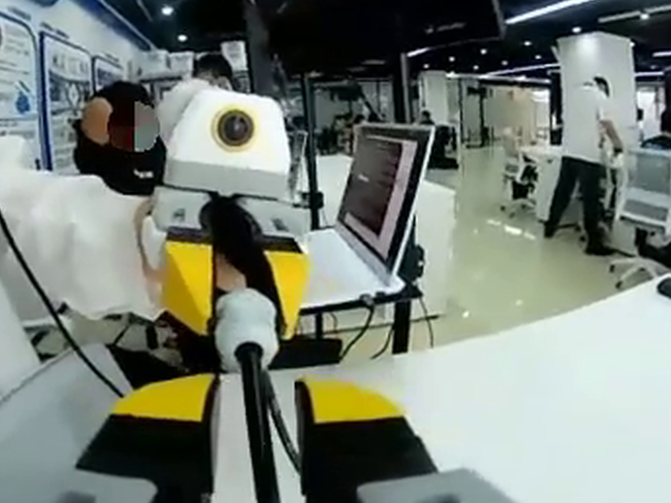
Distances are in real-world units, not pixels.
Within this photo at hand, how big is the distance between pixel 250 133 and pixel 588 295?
2868 millimetres

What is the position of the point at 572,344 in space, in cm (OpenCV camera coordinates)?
(45.6, 18.7, 67.8)

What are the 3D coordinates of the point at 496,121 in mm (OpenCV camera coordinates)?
(2317, -1717, 5261)

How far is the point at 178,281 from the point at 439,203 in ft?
6.571

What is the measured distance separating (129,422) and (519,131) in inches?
232.64

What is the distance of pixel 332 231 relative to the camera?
2.984 feet

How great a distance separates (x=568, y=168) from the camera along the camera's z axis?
10.637 feet

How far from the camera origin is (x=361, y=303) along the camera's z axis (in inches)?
24.06

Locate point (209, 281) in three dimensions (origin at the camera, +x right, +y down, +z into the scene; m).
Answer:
(-0.049, 0.012, 0.156)

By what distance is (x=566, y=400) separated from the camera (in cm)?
53.7

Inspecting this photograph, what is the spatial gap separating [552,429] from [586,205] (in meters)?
3.361

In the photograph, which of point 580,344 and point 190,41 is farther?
point 190,41

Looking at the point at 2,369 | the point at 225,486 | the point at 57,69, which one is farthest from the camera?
the point at 57,69

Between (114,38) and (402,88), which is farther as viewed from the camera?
(114,38)

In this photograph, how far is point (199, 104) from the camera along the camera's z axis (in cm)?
22.8

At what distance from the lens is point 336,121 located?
469.7 cm

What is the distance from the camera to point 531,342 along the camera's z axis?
2.322 feet

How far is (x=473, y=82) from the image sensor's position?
5.390 m

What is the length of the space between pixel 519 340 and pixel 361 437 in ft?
2.410

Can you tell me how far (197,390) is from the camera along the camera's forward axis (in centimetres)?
9.9

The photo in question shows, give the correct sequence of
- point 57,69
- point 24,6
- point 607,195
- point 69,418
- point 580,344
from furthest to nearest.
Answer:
point 607,195 > point 57,69 > point 24,6 > point 580,344 > point 69,418

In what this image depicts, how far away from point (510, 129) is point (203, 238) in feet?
19.044

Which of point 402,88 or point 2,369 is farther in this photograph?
point 402,88
